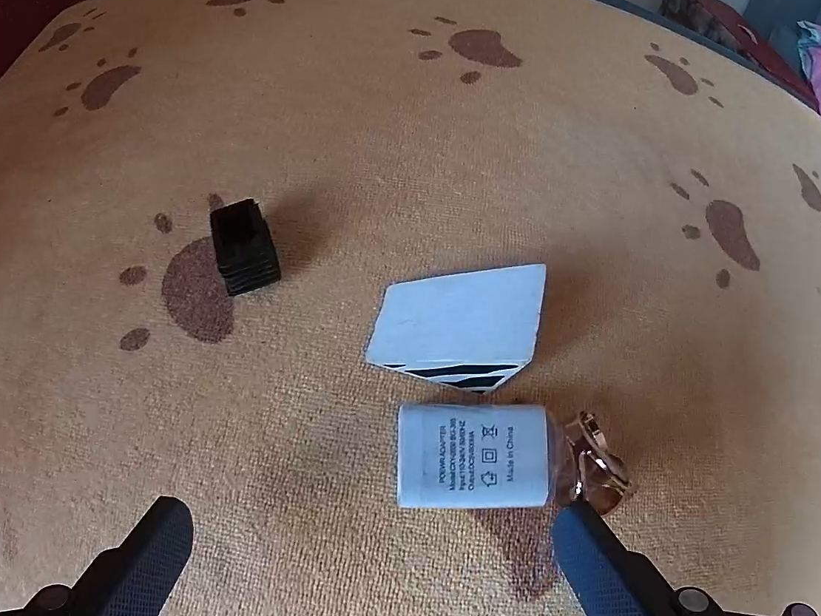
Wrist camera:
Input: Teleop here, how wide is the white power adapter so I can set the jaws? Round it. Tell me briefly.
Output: Looks like 3 centimeters.
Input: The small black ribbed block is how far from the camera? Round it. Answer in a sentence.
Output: I'd say 14 centimeters.
